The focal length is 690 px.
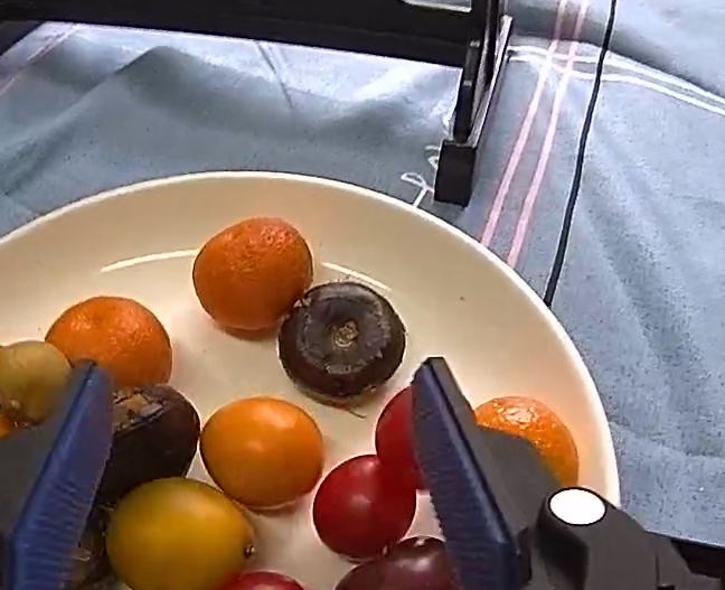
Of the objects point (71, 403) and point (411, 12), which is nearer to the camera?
point (71, 403)

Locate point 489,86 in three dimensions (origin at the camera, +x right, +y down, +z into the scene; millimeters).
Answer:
(66, -103, 335)

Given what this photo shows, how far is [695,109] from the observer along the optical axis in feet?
1.176

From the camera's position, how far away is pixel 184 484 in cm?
18.3

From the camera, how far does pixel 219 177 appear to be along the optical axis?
272 millimetres

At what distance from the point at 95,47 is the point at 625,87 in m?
0.336

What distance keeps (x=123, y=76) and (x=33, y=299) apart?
178 mm

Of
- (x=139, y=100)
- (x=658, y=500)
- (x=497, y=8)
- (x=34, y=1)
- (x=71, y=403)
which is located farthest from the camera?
(x=34, y=1)

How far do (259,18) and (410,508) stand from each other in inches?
10.99

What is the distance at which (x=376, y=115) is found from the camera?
1.180 ft

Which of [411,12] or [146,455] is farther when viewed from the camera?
[411,12]

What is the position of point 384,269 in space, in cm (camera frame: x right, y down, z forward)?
(0.8, -1.0, 26.0)

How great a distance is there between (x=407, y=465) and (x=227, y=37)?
0.283 m

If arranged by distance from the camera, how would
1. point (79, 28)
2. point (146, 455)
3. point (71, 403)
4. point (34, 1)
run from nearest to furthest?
point (71, 403) → point (146, 455) → point (34, 1) → point (79, 28)

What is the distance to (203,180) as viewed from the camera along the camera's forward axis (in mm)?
272

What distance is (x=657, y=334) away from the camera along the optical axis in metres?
0.262

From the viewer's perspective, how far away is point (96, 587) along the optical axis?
0.181 meters

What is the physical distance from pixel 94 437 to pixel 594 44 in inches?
15.48

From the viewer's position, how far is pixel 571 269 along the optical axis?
11.32 inches

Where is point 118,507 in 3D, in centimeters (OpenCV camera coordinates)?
(-6.8, 6.3, 18.3)

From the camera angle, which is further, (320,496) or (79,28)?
(79,28)

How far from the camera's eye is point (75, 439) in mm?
99

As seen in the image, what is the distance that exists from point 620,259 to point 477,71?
0.348 ft
